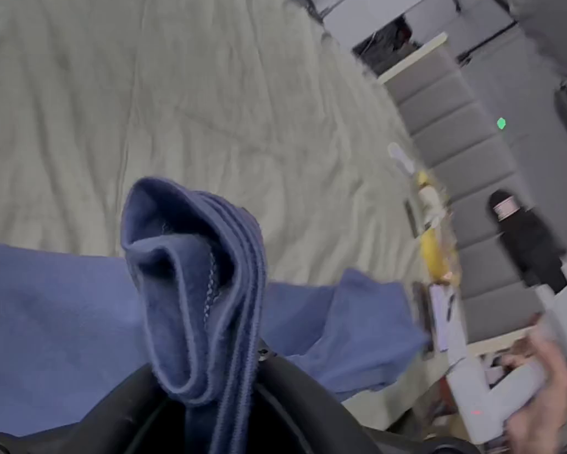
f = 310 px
In this photo, of the dark blue short-sleeved shirt located at (59, 321) and the surface at (193, 396), the more distant one is the dark blue short-sleeved shirt located at (59, 321).
The photo places the surface at (448, 311) at a depth of 29.6 in.
The estimated distance from the surface at (448, 311) to the dark blue short-sleeved shirt located at (59, 321) is 33.4 in.
Of the surface at (92, 120) and the surface at (157, 159), nearest the camera position is the surface at (92, 120).
The distance from the camera to the surface at (464, 351) comes out to 31.8 in.
The depth of the surface at (188, 19) is 13.8 in.
The photo places the surface at (368, 251) at a depth of 19.3 in.
As the crow flies, the surface at (193, 396) to the surface at (157, 159) is 8.2 in.
